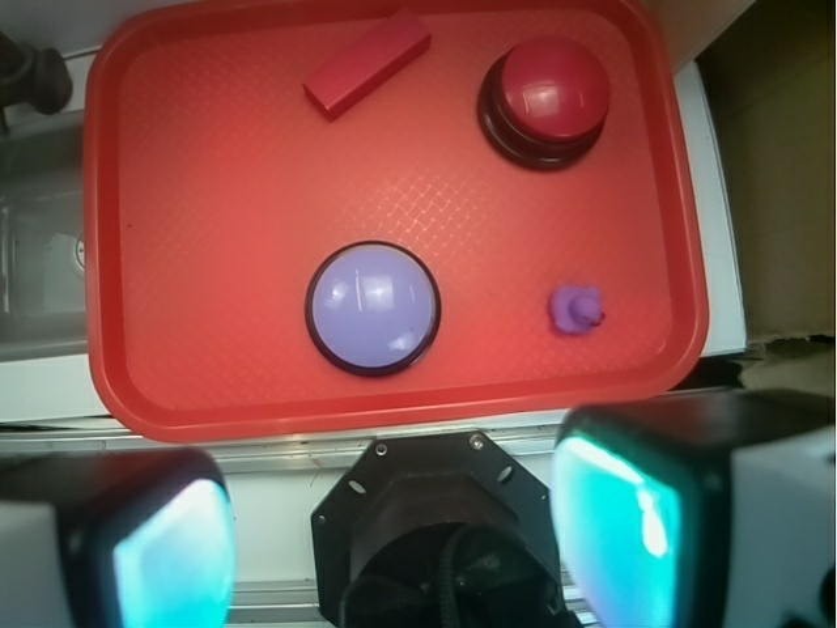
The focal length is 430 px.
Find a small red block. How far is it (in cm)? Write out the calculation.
Pixel: (368, 63)
Edges: (353, 43), (382, 82)
Span in the image = √((382 - 353)² + (82 - 43)²) = 49 px
Physical span ≈ 3.3 cm
Distance = focal length · physical span / span in the image = 430 · 3.3 / 49 = 29.0 cm
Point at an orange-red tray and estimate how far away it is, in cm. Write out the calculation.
Pixel: (211, 183)
Edges: (85, 231), (690, 179)
Span in the image = √((690 - 85)² + (231 - 179)²) = 607 px
Physical span ≈ 42.1 cm
Distance = focal length · physical span / span in the image = 430 · 42.1 / 607 = 29.8 cm
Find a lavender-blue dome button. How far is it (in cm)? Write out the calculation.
Pixel: (375, 308)
Edges: (372, 241), (372, 376)
Span in the image = 376 - 241 = 135 px
Physical span ≈ 8.4 cm
Distance = focal length · physical span / span in the image = 430 · 8.4 / 135 = 26.8 cm
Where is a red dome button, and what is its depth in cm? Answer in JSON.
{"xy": [549, 96], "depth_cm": 26.7}
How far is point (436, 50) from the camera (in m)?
0.304
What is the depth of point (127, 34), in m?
0.285
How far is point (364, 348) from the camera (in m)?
0.262
